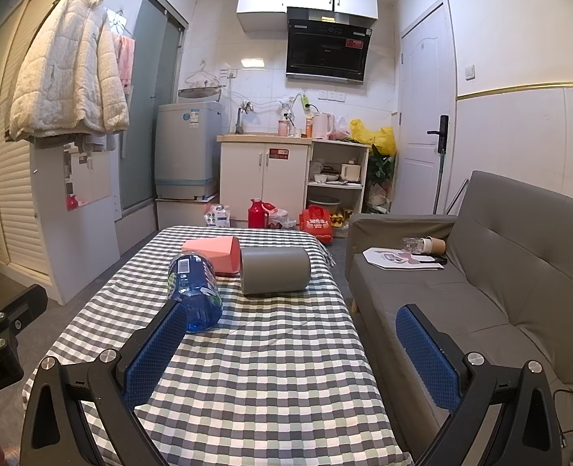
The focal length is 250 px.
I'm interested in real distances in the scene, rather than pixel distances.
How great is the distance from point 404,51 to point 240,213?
2139mm

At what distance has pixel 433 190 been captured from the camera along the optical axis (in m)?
1.432

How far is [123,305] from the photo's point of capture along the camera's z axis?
30.5 centimetres

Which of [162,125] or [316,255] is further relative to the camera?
[162,125]

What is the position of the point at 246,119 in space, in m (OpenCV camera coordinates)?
(-0.383, -1.060, 2.170)

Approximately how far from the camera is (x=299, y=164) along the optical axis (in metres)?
1.915

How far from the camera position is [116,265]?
138.2 centimetres

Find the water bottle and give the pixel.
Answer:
(194, 290)

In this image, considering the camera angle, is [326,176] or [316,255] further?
[326,176]

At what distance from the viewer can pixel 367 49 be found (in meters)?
1.728

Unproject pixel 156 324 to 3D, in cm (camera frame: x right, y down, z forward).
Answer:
(-5.1, 3.6, 8.4)

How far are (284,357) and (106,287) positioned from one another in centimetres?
31.3

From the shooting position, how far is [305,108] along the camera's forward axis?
2.129 m

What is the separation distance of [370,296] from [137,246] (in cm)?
168.0

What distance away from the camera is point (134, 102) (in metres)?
1.416

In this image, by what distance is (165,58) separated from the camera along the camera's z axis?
65.80 inches

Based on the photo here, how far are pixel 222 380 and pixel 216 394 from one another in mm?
19

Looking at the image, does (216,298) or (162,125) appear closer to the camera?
(216,298)
